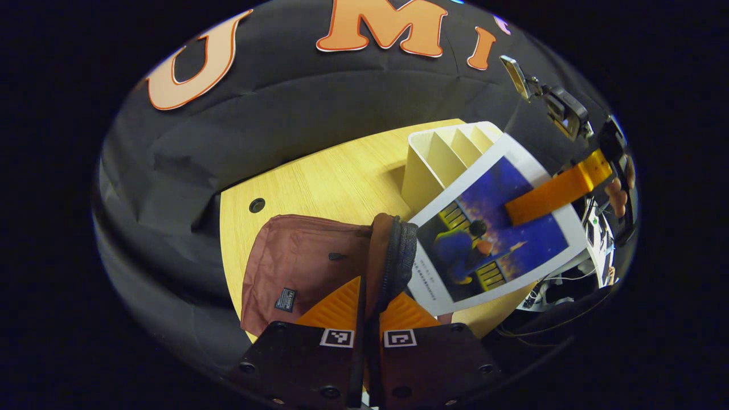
Query: Along the viewing direction, how far away is the shelf located at x=441, y=162 (centimetres)?
Result: 39.7
Query: Is the table located at x=319, y=182 more remote from the camera than the bag located at x=302, y=262? Reply YES or NO.
Result: YES
Query: Checking: how far is the point at x=343, y=80 from my camera right now (centimetres)?
Result: 34.3
Query: Farther one, the point at x=383, y=71 or the point at x=240, y=217?
Result: point at x=240, y=217
Query: the depth at the point at x=366, y=165 (centimetres)?
Result: 55.8
Query: If I'm looking through this camera, how far away is the point at x=387, y=104 (centimetres)?
Result: 49.4
